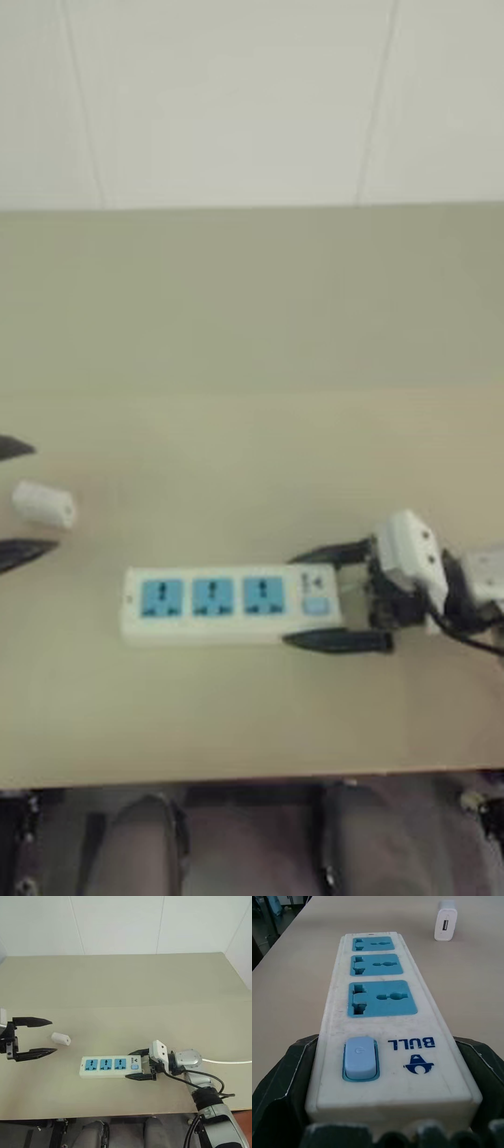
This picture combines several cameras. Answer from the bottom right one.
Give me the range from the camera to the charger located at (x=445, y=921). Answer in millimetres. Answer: approx. 253 mm
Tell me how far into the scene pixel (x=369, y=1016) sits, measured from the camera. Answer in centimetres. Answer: approx. 9.6 cm
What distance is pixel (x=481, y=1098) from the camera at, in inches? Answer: approx. 2.6 in
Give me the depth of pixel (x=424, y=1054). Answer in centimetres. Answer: approx. 7.7 cm
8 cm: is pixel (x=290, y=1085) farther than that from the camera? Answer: no
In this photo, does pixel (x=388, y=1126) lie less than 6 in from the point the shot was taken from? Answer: yes
